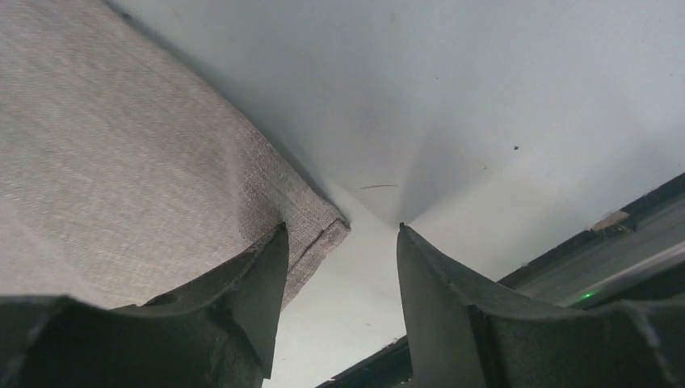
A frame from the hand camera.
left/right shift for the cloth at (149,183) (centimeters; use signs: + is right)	-8.7
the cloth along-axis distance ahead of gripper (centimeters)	2.1
